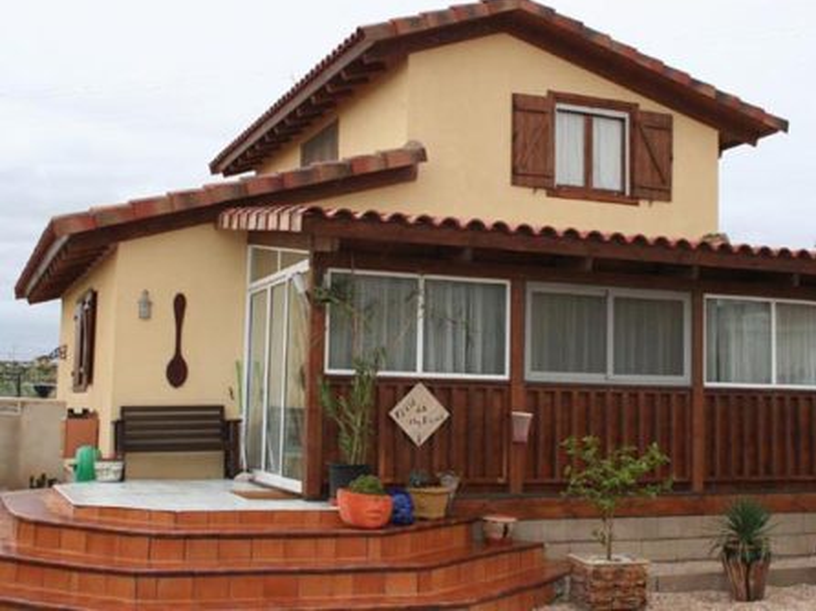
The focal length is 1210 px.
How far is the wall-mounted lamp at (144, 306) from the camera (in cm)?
1249.2
